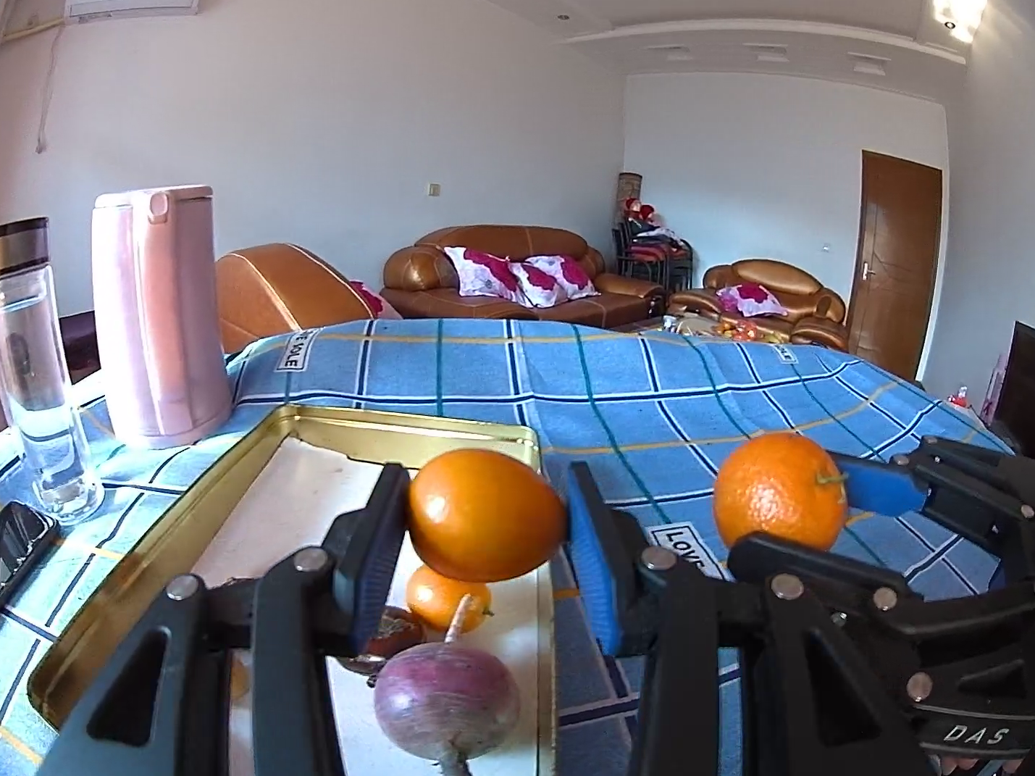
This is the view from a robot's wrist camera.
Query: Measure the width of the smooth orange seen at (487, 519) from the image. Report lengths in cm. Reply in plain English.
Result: Something like 3.7 cm.
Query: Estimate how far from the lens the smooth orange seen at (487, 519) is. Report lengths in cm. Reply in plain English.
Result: It's about 9.5 cm away.
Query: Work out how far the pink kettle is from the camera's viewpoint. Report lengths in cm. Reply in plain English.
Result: 23.7 cm, roughly.
